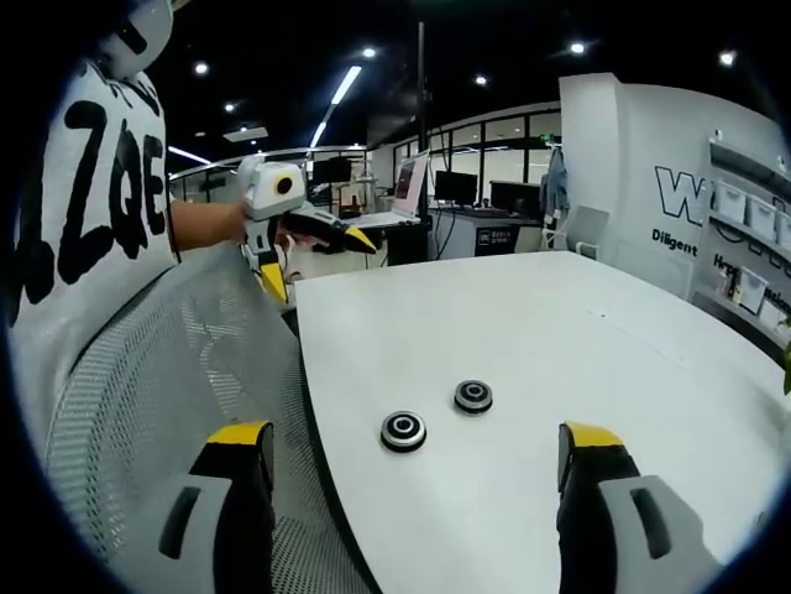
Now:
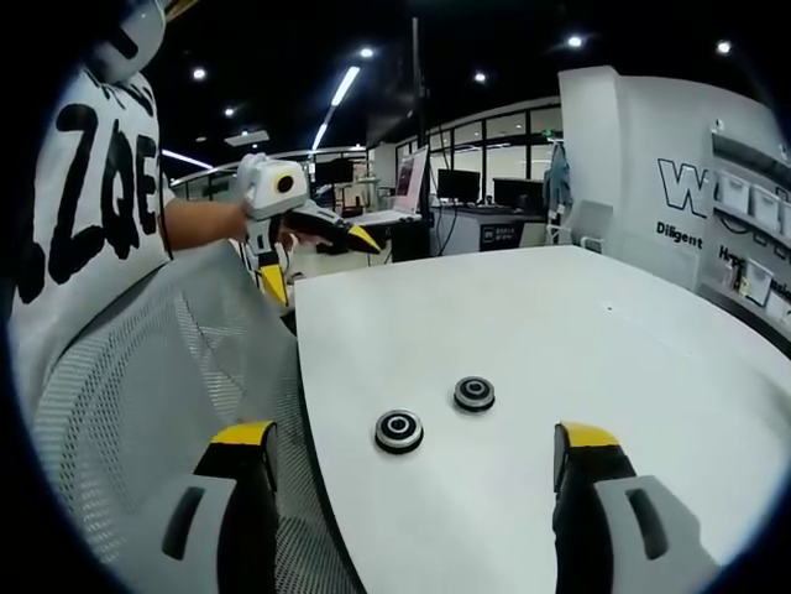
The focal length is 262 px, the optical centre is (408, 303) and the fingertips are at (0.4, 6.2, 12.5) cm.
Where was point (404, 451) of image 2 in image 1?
[408, 450]
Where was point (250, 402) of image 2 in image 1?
[254, 402]
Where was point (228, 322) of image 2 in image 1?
[232, 321]
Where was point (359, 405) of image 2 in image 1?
[361, 405]
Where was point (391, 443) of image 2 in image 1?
[396, 442]
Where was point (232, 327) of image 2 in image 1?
[237, 326]
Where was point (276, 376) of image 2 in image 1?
[279, 376]
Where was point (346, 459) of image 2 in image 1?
[355, 457]
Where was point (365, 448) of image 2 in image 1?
[372, 447]
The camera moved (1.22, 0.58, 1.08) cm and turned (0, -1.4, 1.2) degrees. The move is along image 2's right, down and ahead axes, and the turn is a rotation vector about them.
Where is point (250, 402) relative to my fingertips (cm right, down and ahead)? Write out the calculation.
Same point in image 1: (254, 402)
Lens distortion: too large to triangulate
Depth ≈ 21.2 cm
Right of the camera ≈ -15.7 cm
Down from the camera ≈ 9.8 cm
Offset = (right, down, depth) - fingertips = (-15.7, 9.8, 21.2) - (0.4, 6.2, 12.5) = (-16.1, 3.6, 8.7) cm
Between the fingers? no
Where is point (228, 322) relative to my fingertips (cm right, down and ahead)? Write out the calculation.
Same point in image 1: (232, 321)
Lens distortion: too large to triangulate
Depth ≈ 24.2 cm
Right of the camera ≈ -20.1 cm
Down from the camera ≈ 2.1 cm
Offset = (right, down, depth) - fingertips = (-20.1, 2.1, 24.2) - (0.4, 6.2, 12.5) = (-20.5, -4.1, 11.7) cm
Between the fingers? no
